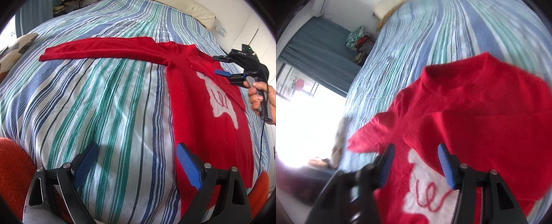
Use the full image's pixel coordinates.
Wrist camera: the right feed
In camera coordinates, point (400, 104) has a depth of 0.247 m.
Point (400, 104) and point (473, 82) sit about 0.166 m from each other.
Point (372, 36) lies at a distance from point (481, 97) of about 2.323 m.
